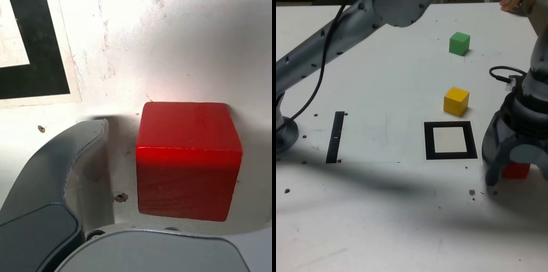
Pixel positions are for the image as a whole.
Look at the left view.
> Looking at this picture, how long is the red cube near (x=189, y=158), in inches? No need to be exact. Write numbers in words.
Two inches
